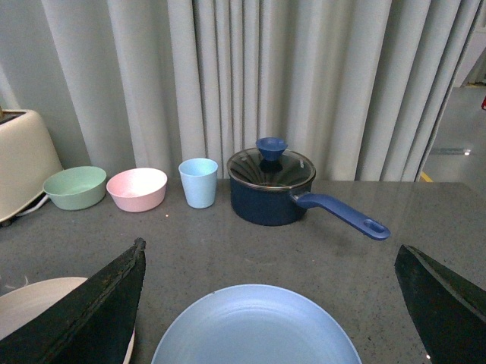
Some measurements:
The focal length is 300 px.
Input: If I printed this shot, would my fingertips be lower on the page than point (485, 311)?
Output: no
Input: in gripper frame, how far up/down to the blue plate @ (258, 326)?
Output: down: 27.2 cm
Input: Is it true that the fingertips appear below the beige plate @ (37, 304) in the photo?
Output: no
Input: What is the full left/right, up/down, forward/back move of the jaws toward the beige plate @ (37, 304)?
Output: left: 27.4 cm, then down: 25.7 cm, then forward: 18.1 cm
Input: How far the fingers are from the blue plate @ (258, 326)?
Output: about 31.6 cm
